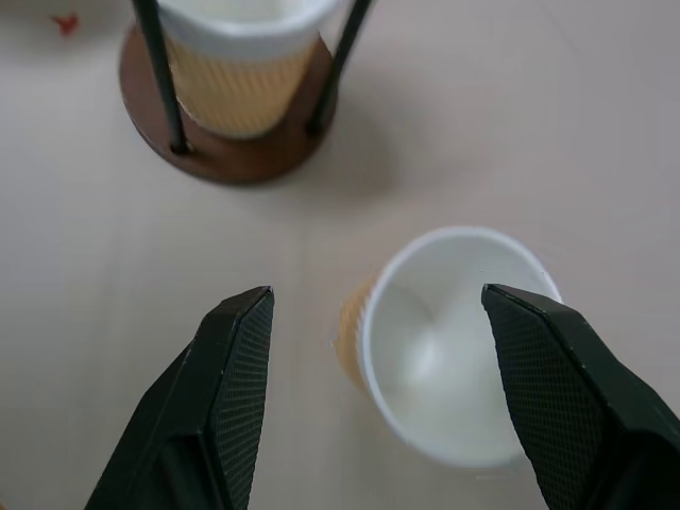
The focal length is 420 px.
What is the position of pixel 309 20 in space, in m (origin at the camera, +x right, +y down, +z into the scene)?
(-0.008, -0.079, 0.141)

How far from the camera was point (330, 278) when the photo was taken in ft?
0.721

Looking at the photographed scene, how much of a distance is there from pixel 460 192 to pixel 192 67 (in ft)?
0.529

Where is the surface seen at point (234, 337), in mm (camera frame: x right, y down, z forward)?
(-17, 14, 72)

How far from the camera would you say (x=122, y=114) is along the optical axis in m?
0.207

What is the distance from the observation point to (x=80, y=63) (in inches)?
8.11

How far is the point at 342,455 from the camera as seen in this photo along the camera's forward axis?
0.642ft

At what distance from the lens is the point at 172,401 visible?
6.2 cm

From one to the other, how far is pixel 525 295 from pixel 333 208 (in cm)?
14.6

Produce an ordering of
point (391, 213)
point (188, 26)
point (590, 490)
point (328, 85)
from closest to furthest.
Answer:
point (590, 490) < point (188, 26) < point (328, 85) < point (391, 213)

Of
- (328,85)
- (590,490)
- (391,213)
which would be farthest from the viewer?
(391,213)

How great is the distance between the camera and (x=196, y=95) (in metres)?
0.172

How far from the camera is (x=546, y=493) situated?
7.3 cm

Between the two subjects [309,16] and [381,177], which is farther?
[381,177]

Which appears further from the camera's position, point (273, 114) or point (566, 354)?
point (273, 114)

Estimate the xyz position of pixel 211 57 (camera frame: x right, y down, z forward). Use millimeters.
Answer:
(-42, -68, 143)

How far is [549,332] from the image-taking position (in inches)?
2.89

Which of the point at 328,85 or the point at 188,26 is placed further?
the point at 328,85

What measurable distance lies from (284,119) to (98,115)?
91mm

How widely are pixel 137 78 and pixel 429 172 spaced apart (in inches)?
6.41

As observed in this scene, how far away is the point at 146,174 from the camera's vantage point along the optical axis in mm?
205

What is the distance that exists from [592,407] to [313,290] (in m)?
0.162

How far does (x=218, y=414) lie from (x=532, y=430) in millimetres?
58
